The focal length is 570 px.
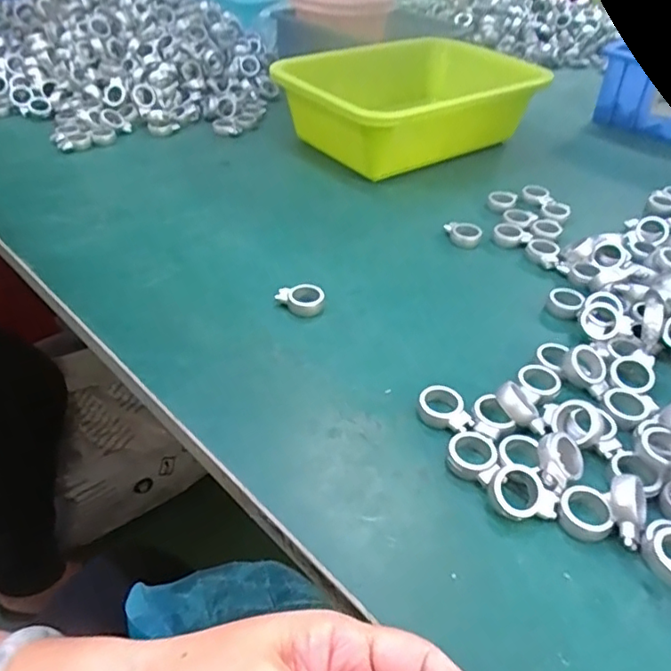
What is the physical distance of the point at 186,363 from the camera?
358 millimetres

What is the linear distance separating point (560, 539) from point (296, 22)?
77.9cm

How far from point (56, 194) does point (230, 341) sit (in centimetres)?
25.6

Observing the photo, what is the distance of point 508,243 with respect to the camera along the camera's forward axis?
1.586 ft

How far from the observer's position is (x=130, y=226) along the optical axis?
48.5 cm

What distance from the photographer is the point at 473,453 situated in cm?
31.2

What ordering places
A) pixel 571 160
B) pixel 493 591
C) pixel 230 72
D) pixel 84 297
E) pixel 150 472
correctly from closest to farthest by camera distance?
1. pixel 493 591
2. pixel 84 297
3. pixel 571 160
4. pixel 230 72
5. pixel 150 472

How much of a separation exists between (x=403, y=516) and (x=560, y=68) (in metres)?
0.849

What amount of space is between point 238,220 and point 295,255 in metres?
0.074

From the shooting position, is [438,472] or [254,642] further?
[438,472]

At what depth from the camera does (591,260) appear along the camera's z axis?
455 millimetres

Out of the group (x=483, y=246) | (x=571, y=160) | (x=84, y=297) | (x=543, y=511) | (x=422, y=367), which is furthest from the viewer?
(x=571, y=160)

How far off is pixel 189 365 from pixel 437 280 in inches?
7.95

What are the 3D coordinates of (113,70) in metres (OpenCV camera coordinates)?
(-0.253, -0.302, 0.652)

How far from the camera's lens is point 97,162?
1.867 ft

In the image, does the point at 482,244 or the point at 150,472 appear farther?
the point at 150,472

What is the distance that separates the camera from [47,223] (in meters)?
0.477

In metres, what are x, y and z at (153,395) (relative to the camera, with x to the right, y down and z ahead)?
(-0.108, 0.036, 0.339)

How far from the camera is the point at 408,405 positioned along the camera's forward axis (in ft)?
1.119

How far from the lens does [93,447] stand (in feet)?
2.876

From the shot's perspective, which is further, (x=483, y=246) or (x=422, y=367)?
(x=483, y=246)

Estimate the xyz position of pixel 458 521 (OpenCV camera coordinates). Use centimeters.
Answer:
(6.1, 9.2, 28.3)

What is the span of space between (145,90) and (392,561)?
0.599 meters
